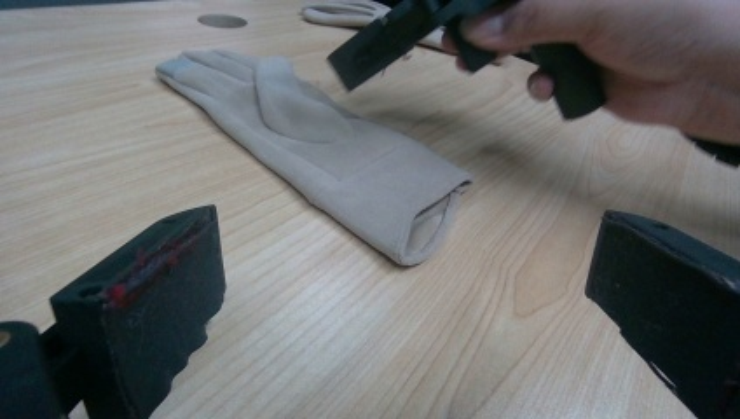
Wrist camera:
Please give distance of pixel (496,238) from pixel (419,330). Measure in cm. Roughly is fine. about 8cm
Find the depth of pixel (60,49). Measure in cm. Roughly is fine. about 29cm
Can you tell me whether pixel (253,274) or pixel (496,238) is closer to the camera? pixel (253,274)
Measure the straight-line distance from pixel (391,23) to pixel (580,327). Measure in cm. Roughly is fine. about 17cm
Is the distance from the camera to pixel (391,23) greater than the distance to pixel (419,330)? yes
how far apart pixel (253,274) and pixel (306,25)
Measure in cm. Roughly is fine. about 36cm
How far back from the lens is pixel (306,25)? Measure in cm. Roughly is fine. about 43cm
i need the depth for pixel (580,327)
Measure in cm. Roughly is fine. about 16cm
